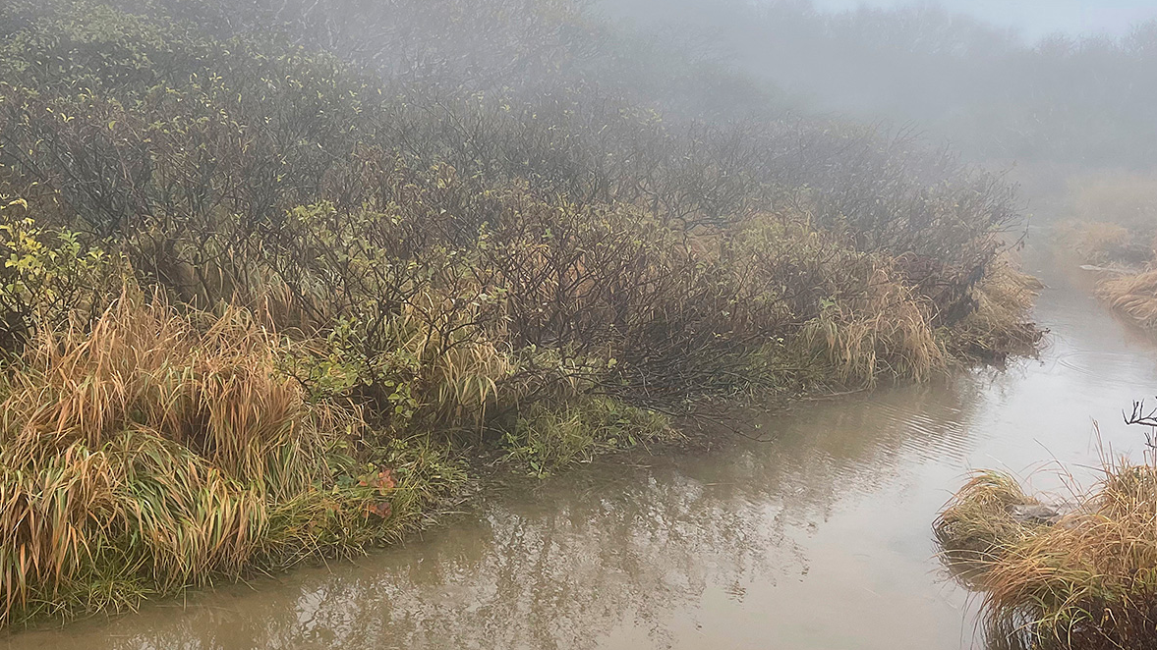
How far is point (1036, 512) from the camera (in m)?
5.594
